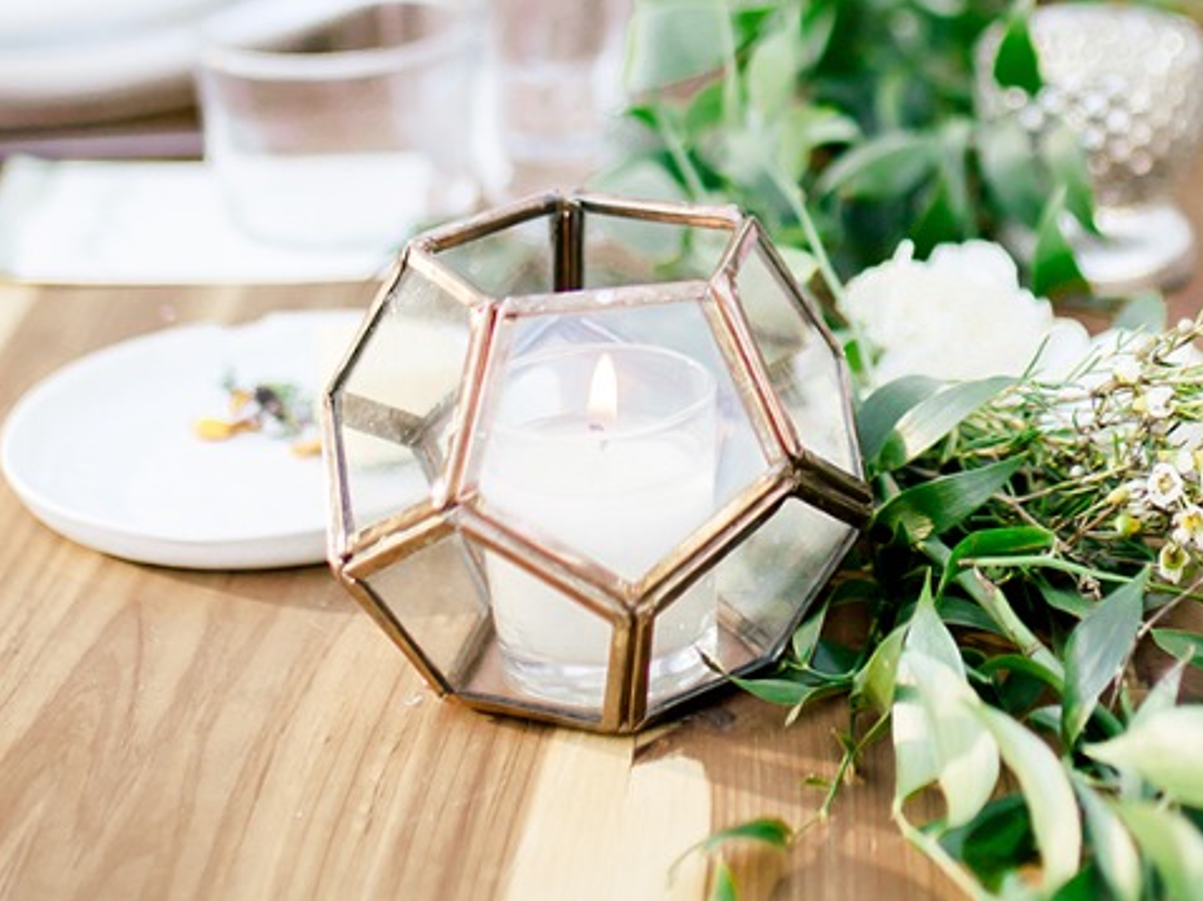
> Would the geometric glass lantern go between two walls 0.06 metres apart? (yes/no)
no
